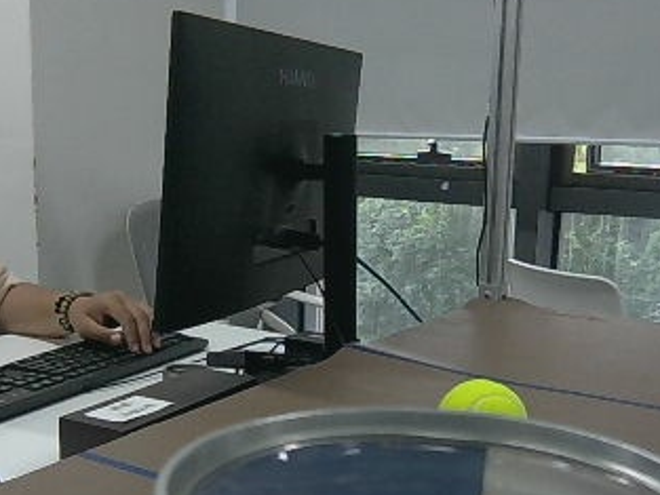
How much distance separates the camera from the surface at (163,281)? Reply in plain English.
From where the picture was taken, the surface at (163,281) is about 97 cm away.
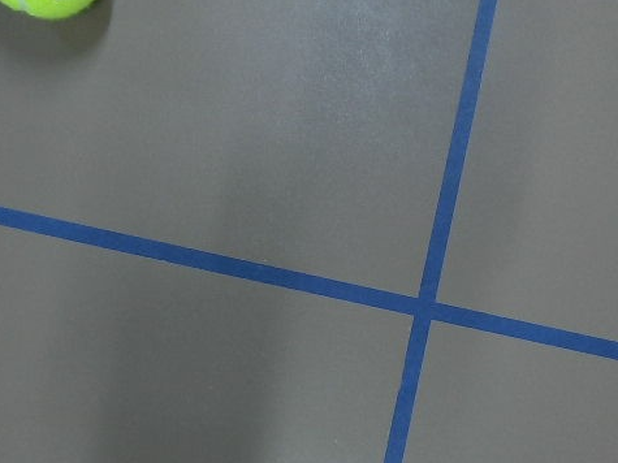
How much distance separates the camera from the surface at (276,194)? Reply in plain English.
From where the picture was taken, the surface at (276,194) is about 35 cm away.
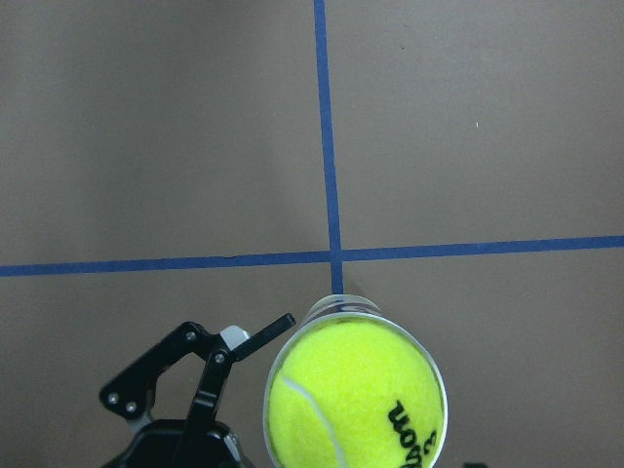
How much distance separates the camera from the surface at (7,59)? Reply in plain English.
From where the picture was taken, the surface at (7,59) is about 43 cm away.
